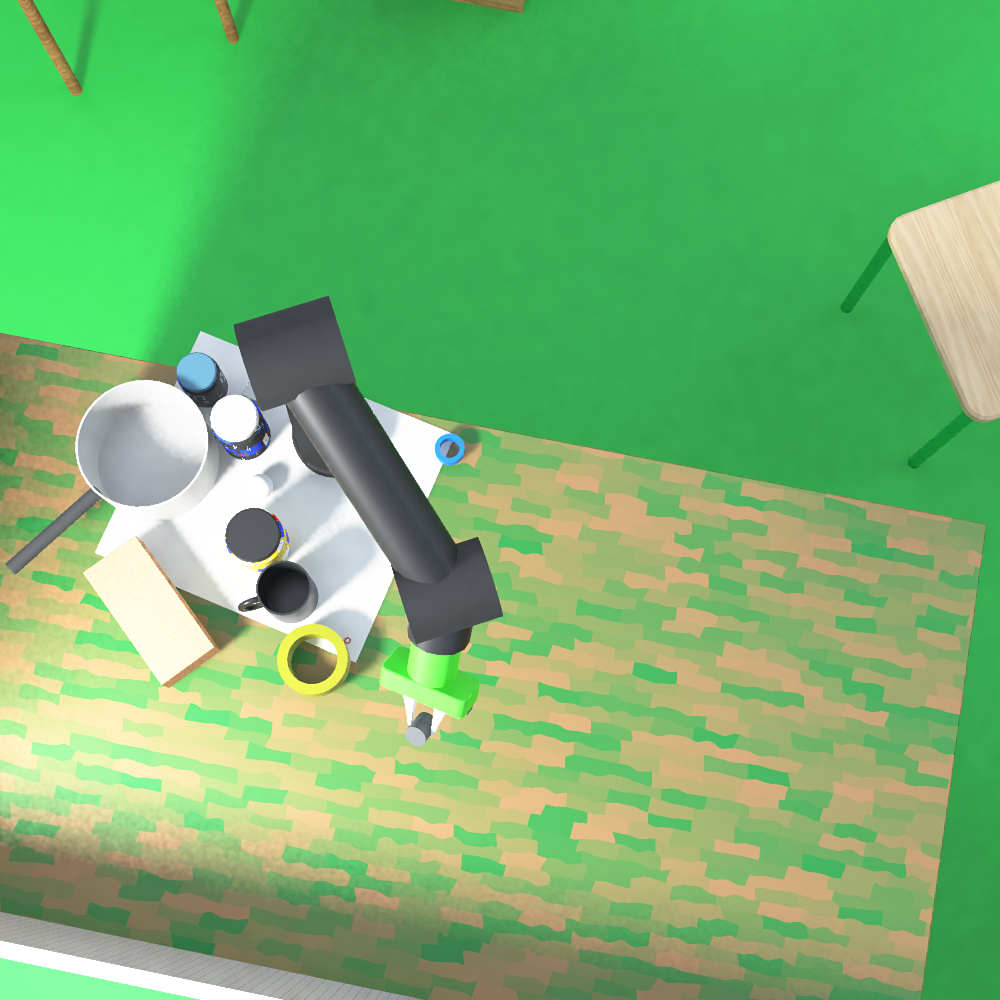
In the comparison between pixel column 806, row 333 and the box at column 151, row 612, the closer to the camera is the box at column 151, row 612.
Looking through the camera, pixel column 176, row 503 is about 2.37 m away.
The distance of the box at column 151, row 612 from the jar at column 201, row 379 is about 0.36 m.
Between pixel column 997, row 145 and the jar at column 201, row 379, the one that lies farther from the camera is pixel column 997, row 145.
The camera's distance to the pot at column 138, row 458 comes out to 2.46 m.
